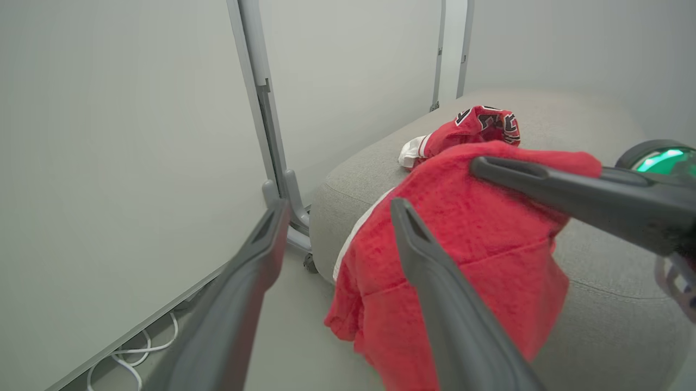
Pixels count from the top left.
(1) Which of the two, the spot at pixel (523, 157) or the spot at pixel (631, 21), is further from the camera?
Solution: the spot at pixel (631, 21)
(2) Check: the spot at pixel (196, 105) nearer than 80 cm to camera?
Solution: yes
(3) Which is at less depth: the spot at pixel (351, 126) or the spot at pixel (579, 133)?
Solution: the spot at pixel (579, 133)
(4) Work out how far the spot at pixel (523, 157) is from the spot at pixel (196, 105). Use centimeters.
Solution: approximately 59.9 cm
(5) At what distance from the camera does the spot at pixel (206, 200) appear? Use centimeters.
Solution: approximately 61.3 cm
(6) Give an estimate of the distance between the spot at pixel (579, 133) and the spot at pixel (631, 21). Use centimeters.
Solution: approximately 68.1 cm
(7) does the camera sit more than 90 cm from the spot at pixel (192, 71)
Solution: no
